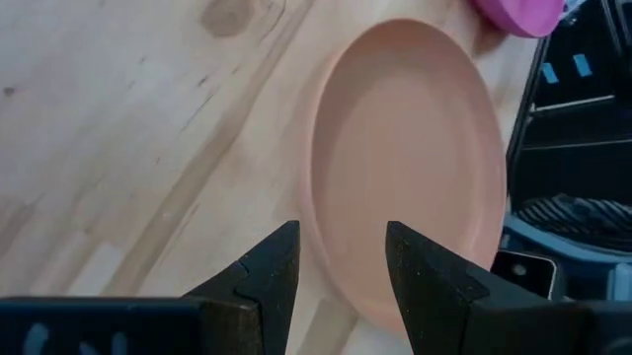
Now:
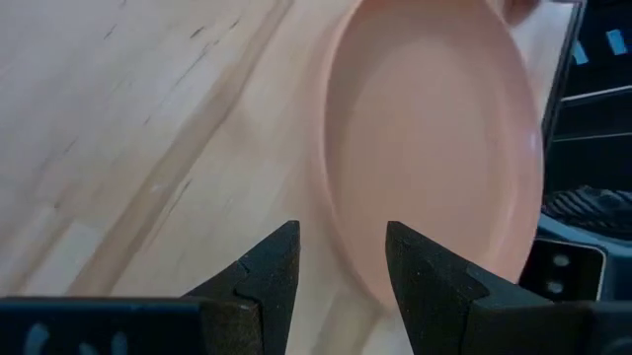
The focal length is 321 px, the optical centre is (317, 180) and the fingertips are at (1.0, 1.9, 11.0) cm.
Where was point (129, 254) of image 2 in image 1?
[146, 270]
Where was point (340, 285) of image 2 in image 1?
[323, 293]
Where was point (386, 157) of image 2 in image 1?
[366, 180]
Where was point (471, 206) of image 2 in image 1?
[442, 221]
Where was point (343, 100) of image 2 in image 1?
[328, 131]
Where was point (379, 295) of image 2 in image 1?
[356, 304]
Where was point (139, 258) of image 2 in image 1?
[154, 273]
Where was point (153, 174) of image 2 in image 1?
[166, 201]
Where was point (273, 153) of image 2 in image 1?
[266, 181]
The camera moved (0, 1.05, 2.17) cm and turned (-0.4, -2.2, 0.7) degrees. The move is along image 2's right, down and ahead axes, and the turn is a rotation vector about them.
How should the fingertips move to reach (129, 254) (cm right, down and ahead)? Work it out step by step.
In image 1: (146, 270)
Lens distortion: small
With the camera's turn undone = (146, 270) rotated by (0.4, 2.2, -0.7) degrees = (163, 268)
Parallax in x = 163 - 129 = 34 px
Pixels from centre = 163 - 317 = -154 px
Depth = (focal length * move right - pixels from centre * move ahead) / parallax = (321 * 0 - (-154) * 2.17) / 34 = (0 - (-334.18)) / 34 = 334.18 / 34 = 9.8 cm
Right of the camera = (x - centre x) * depth / focal length = (129 - 317) * 9.8 / 321 = -5.7 cm
Down from the camera = (y - centre y) * depth / focal length = (254 - 180) * 9.8 / 321 = 2.3 cm
Offset = (right, down, depth) - fingertips = (-5.7, 2.3, 9.8) - (1.0, 1.9, 11.0) = (-6.7, 0.4, -1.2) cm
Is that point where the fingertips would close? no
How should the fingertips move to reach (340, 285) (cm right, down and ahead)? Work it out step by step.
In image 1: (323, 293)
Lens distortion: small
With the camera's turn undone = (323, 293) rotated by (0.4, 2.2, -0.7) degrees = (337, 291)
Parallax in y = 291 - 285 = 6 px, too small to triangulate
Estimated depth: about 14.8 cm
Right of the camera = (x - centre x) * depth / focal length = (340 - 317) * 14.8 / 321 = 1.1 cm
Down from the camera = (y - centre y) * depth / focal length = (285 - 180) * 14.8 / 321 = 4.8 cm
Offset = (right, down, depth) - fingertips = (1.1, 4.8, 14.8) - (1.0, 1.9, 11.0) = (0.1, 2.9, 3.8) cm
Is that point where the fingertips would close? no
